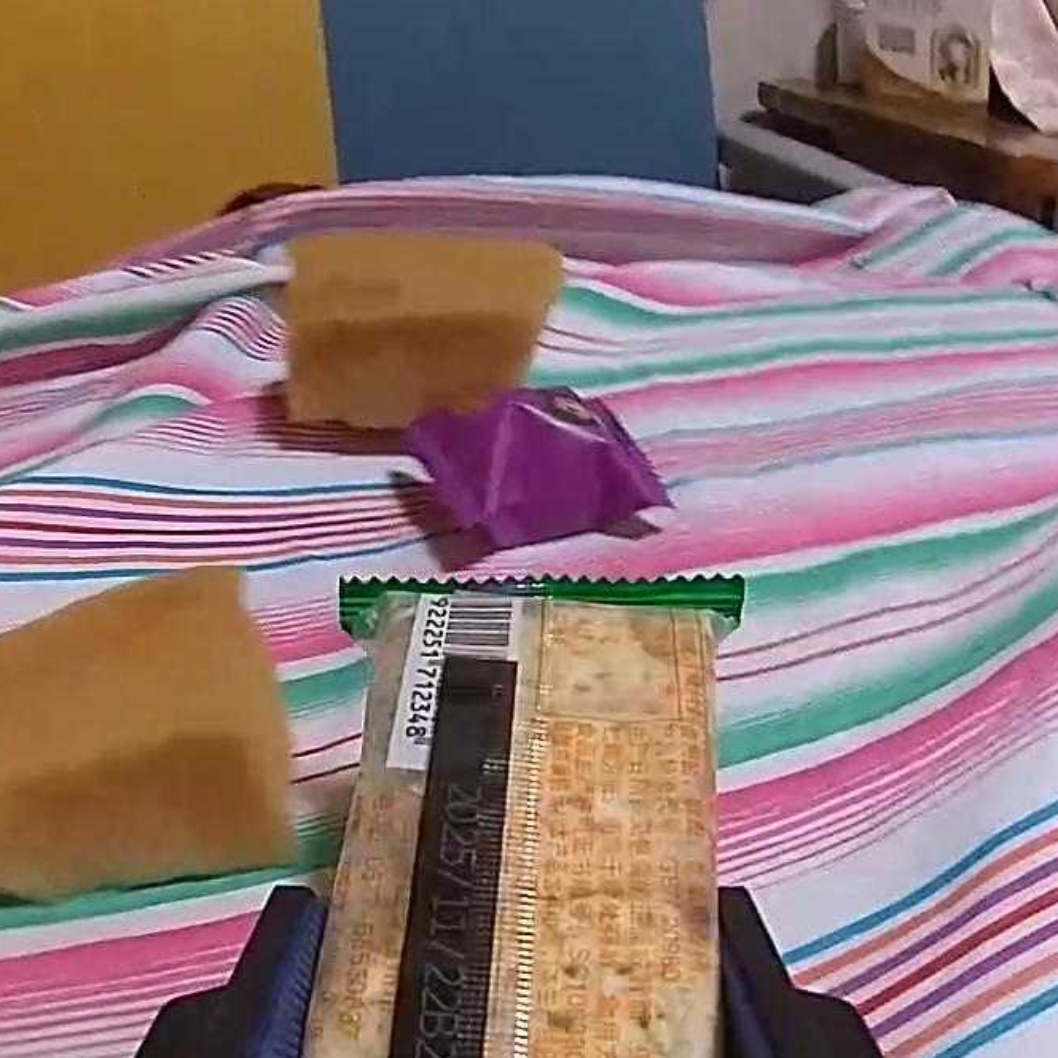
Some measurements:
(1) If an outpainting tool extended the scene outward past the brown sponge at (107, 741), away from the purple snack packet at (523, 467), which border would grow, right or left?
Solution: left
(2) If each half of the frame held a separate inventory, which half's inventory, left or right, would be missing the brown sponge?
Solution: right
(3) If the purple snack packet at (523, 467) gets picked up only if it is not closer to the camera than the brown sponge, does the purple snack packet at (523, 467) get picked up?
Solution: yes
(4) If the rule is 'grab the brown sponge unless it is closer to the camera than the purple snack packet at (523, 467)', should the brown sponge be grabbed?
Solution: no
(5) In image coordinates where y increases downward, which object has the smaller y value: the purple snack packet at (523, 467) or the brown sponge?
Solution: the purple snack packet
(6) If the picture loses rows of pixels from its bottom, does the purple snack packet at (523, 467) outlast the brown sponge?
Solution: yes
